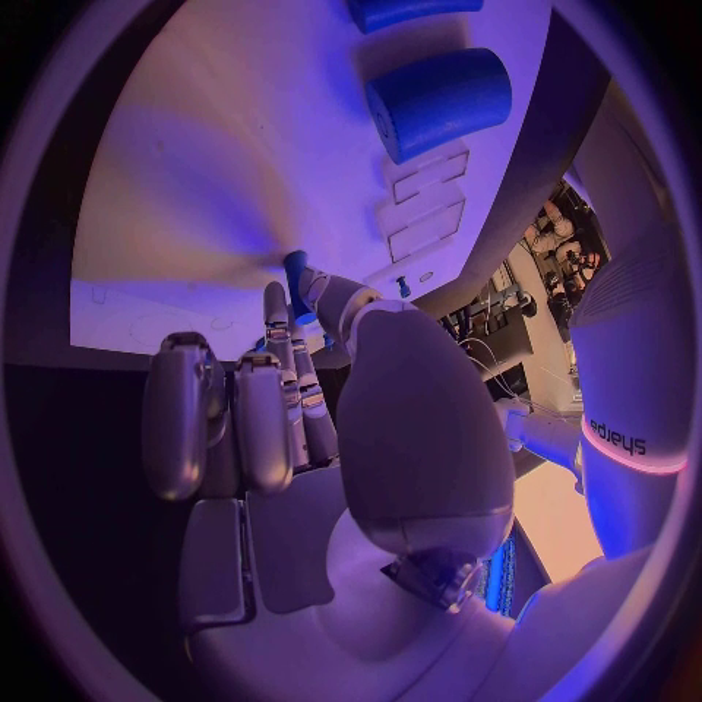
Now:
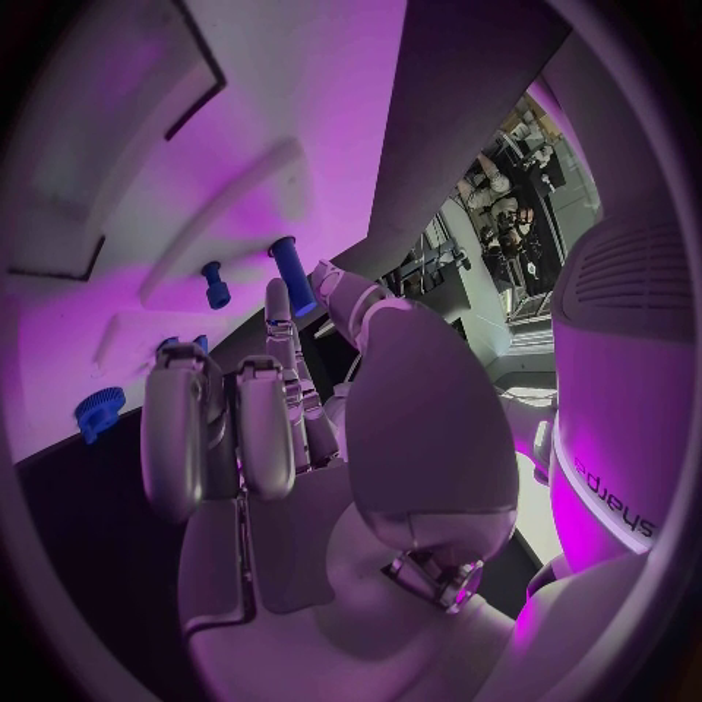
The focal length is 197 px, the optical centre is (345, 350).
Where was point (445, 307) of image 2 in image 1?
[507, 351]
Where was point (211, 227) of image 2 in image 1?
[413, 260]
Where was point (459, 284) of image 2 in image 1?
[523, 328]
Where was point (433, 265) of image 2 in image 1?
[498, 308]
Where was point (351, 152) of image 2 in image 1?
[465, 238]
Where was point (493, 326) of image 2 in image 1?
[556, 379]
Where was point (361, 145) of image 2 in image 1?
[469, 235]
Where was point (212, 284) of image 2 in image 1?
[402, 285]
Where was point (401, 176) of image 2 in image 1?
[482, 244]
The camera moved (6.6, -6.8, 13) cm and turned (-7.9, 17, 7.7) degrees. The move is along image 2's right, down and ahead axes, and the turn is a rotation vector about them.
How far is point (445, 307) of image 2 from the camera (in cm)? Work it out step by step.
Same point in image 1: (507, 351)
Lens distortion: too large to triangulate
Estimated depth ≈ 137.8 cm
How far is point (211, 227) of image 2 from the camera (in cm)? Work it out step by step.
Same point in image 1: (413, 260)
Lens distortion: too large to triangulate
Estimated depth ≈ 7.3 cm
